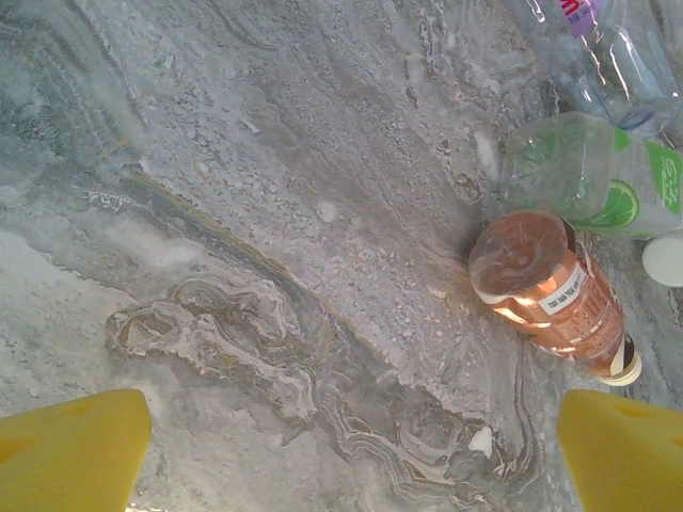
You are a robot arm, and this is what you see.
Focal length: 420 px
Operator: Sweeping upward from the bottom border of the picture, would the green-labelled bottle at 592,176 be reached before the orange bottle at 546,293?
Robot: no
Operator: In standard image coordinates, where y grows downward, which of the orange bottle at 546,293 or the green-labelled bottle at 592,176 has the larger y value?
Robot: the orange bottle
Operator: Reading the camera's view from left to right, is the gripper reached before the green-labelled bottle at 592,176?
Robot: yes
